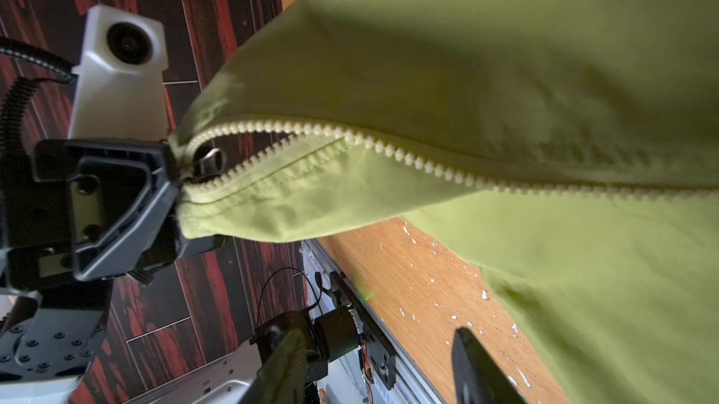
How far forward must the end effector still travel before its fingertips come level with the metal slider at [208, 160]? about 6.1 cm
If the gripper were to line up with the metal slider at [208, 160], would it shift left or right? left
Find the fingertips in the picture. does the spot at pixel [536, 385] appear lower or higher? lower
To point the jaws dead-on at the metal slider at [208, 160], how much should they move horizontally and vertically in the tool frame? left: 7.2 cm, then up: 3.4 cm
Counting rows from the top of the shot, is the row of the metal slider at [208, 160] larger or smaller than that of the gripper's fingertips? smaller
